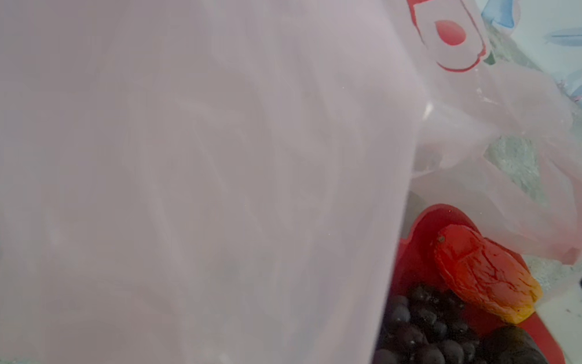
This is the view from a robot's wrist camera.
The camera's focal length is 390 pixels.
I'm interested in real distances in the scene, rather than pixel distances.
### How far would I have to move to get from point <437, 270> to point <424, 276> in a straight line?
Approximately 1.0 cm.

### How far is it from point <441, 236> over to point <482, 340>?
Approximately 9.9 cm.

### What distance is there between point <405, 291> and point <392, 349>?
Approximately 5.1 cm.

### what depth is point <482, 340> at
Approximately 30.3 cm.

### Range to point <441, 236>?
Approximately 27.3 cm.

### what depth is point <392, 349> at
Approximately 25.4 cm.

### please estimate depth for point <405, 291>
Approximately 29.2 cm.

